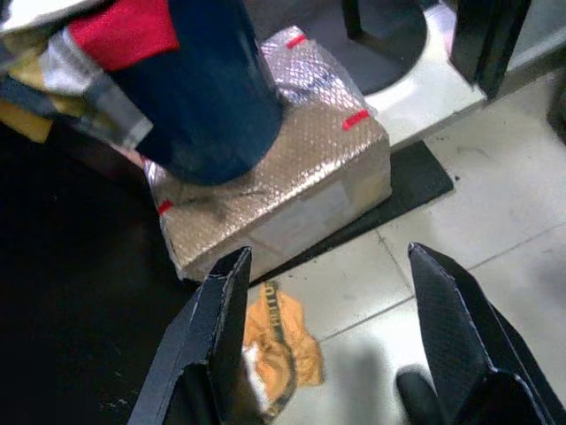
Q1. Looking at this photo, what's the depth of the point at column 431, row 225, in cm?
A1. 76.2 cm

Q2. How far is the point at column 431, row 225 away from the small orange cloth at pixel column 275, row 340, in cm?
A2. 40.2 cm

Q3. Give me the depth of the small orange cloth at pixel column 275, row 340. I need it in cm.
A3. 73.6 cm

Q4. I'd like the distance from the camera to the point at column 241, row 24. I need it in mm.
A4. 465 mm

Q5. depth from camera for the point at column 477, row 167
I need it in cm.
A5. 78.2 cm

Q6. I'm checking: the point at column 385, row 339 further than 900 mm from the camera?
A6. no

